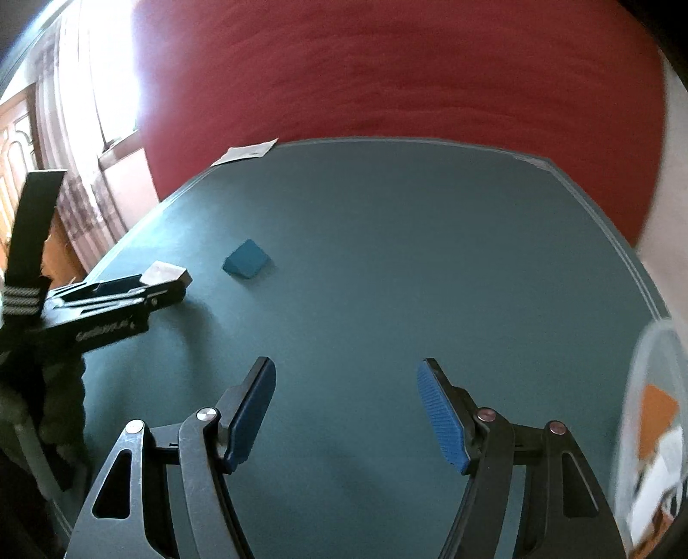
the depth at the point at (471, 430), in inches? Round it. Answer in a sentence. Seen from the camera, the point at (471, 430) lies at a depth of 3 inches.
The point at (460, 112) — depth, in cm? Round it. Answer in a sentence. The range from the camera to the point at (460, 112) is 52 centimetres.
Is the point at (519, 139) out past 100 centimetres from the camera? No.
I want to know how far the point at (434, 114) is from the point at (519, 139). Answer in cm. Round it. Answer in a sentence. The Euclidean distance from the point at (434, 114) to the point at (519, 139) measures 23 centimetres.
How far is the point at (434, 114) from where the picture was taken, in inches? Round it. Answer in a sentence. Measured from the camera, the point at (434, 114) is 22 inches away.
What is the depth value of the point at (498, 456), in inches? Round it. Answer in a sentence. The estimated depth of the point at (498, 456) from the camera is 2 inches.
